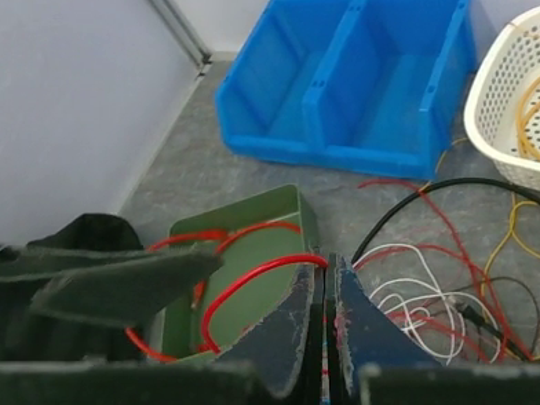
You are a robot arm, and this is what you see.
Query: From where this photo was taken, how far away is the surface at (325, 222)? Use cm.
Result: 69 centimeters
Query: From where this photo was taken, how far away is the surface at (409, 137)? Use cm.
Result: 70 centimeters
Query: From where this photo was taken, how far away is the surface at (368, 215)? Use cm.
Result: 66 centimeters
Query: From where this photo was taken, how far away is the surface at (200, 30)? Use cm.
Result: 99 centimeters
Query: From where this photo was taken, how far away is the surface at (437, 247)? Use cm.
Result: 60 centimeters
